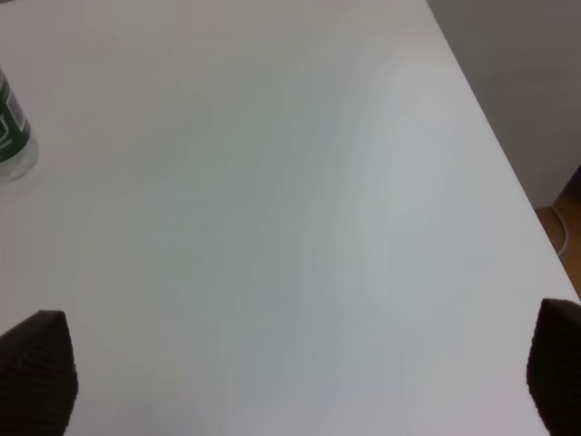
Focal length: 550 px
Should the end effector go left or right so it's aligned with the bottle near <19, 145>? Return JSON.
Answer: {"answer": "left"}
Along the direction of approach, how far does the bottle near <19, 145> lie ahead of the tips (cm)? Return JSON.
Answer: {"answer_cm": 30.3}
